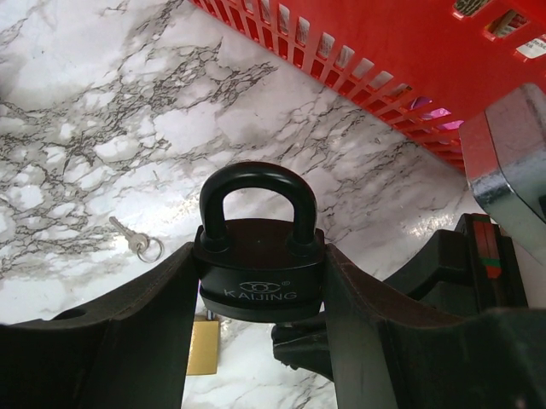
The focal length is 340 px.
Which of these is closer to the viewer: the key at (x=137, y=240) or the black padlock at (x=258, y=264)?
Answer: the black padlock
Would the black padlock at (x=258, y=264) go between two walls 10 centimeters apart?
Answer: yes
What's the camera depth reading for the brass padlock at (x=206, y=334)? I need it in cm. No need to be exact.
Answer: approximately 30 centimeters
